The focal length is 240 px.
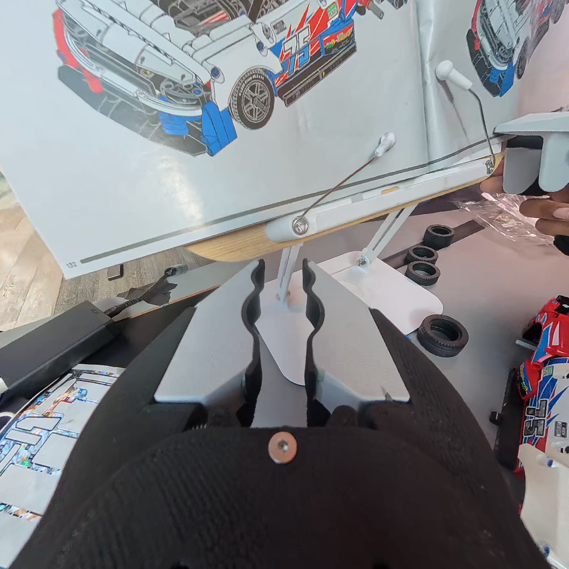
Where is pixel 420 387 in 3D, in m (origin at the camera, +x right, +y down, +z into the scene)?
(0.038, 0.029, 0.066)

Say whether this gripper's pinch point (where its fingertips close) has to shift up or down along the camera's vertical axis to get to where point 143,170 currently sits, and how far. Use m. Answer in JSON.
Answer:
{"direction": "up", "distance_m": 0.038}

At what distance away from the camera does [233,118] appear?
0.12 m

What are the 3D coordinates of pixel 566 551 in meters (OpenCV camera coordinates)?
(0.141, 0.133, 0.119)

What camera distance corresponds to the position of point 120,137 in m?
0.10

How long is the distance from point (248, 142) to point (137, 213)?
0.214 feet

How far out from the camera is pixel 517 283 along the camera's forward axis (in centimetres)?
33.1

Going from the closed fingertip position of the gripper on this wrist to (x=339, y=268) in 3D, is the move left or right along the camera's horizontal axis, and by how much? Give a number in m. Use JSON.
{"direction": "right", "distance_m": 0.086}

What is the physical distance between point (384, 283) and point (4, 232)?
3.27 metres

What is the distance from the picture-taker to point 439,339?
24.5 centimetres

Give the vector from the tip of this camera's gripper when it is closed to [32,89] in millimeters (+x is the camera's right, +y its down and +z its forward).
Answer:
(-97, -60, -61)

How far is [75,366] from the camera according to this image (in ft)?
0.89

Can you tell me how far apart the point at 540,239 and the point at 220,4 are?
20.48 inches

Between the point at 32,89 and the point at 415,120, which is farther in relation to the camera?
the point at 415,120

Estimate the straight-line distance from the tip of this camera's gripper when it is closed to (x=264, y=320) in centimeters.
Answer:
16.2

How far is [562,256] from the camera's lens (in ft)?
1.21

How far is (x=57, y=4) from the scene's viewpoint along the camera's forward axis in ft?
0.29

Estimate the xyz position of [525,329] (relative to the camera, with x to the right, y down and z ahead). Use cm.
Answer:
(27.2, 5.0, 26.9)

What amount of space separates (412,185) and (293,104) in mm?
106

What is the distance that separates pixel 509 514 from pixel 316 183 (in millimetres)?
141

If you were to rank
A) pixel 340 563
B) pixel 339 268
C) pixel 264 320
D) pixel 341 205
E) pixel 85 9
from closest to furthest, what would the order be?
1. pixel 340 563
2. pixel 85 9
3. pixel 341 205
4. pixel 264 320
5. pixel 339 268

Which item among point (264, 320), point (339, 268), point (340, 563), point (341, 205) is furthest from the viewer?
point (339, 268)

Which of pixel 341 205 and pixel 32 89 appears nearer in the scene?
pixel 32 89

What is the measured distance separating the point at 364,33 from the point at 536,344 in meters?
0.33

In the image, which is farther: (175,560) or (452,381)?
(452,381)

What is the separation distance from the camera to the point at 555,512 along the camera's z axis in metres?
0.13

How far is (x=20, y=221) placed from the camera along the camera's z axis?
231.6 centimetres
